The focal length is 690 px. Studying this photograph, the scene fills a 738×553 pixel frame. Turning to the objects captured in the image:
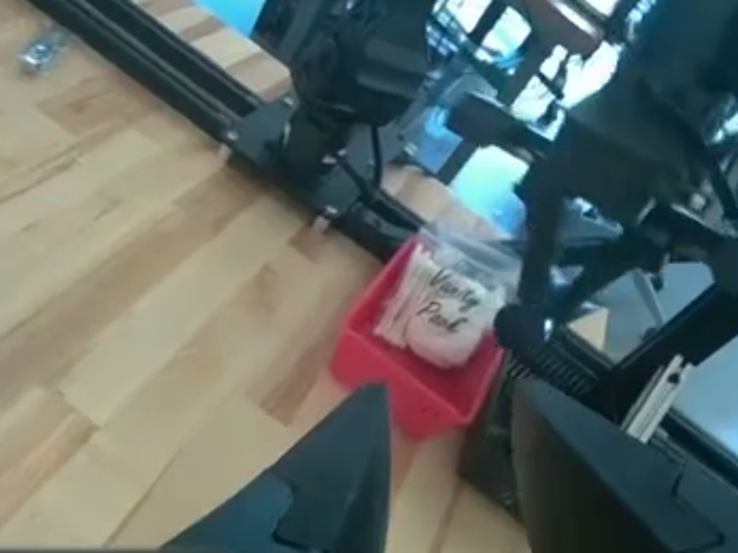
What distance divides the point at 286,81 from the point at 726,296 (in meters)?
0.50

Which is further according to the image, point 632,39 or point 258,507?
point 632,39

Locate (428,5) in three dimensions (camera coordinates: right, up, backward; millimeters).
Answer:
(47, 210, -536)

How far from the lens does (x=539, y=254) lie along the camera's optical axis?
357 mm

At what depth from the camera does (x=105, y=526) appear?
36.7 centimetres

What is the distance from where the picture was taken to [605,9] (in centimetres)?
179.7

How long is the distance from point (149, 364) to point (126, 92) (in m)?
0.29

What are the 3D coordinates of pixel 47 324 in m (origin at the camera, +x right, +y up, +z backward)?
(-0.197, -0.030, -0.431)

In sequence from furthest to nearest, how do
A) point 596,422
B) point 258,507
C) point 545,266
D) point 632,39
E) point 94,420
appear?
1. point 94,420
2. point 545,266
3. point 632,39
4. point 596,422
5. point 258,507

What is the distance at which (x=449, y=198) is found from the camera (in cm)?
77.3

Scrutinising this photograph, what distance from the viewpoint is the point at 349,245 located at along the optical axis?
24.83 inches

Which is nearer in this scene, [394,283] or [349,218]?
[394,283]

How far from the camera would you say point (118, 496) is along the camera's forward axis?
0.38 meters

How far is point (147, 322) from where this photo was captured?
1.534 ft

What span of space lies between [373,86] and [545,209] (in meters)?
0.25

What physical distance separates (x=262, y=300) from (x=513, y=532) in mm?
256

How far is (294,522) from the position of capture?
0.202ft

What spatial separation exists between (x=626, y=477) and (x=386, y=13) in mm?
515

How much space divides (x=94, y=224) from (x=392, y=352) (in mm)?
241

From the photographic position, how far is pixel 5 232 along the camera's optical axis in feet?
1.51

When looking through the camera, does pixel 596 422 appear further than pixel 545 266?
No

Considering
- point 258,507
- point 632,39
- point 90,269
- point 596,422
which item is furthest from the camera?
point 90,269

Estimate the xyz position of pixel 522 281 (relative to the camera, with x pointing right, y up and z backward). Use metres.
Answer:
(0.083, -0.003, -0.368)
